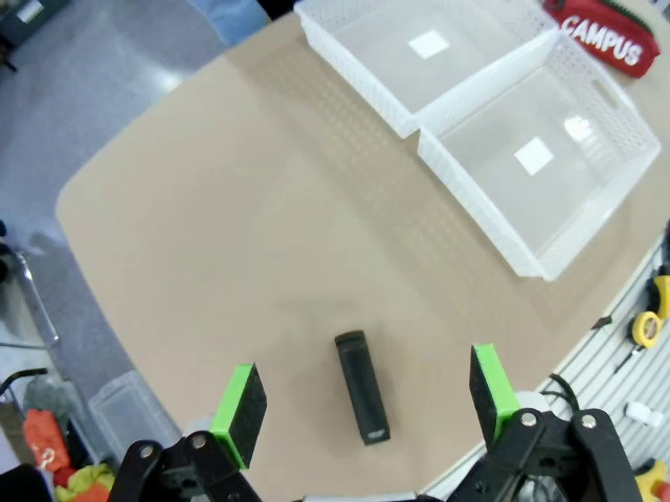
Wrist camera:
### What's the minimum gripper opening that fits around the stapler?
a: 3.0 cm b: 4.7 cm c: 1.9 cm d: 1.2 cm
a: 3.0 cm

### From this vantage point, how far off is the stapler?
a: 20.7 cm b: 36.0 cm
b: 36.0 cm

